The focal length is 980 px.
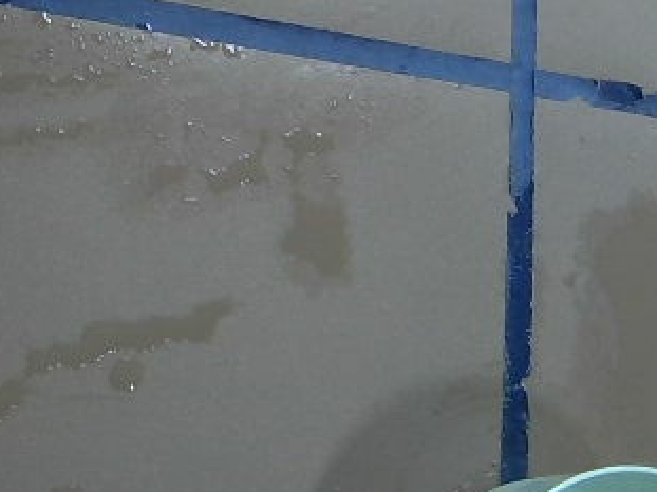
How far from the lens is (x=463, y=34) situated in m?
0.333

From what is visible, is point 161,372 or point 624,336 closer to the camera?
point 161,372

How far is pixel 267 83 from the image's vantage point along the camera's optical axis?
0.300 meters

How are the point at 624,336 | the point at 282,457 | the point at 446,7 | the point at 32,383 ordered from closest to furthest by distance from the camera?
1. the point at 32,383
2. the point at 282,457
3. the point at 446,7
4. the point at 624,336

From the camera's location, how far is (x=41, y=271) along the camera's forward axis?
26.6cm

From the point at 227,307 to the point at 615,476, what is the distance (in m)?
0.121

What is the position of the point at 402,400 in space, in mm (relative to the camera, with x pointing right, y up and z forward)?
(22, -48, 315)

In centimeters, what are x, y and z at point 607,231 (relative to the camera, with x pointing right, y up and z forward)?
(9.5, 0.6, 35.5)

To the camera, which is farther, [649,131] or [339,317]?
[649,131]

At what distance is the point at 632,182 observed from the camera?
361 millimetres

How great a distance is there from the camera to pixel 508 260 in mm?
336

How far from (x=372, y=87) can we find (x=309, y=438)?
11.1 cm

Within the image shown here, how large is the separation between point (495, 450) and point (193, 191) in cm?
13.0

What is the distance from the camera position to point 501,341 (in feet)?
1.091

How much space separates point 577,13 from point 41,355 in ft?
0.721

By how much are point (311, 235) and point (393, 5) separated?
8.2 centimetres

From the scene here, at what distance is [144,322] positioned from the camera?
10.97 inches

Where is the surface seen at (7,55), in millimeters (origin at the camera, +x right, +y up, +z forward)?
(-89, 53, 264)

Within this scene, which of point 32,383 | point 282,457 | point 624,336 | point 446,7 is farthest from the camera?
point 624,336

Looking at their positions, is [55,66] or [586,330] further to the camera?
[586,330]

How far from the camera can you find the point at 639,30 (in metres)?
0.367

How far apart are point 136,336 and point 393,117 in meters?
0.110

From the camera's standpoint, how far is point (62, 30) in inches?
10.68
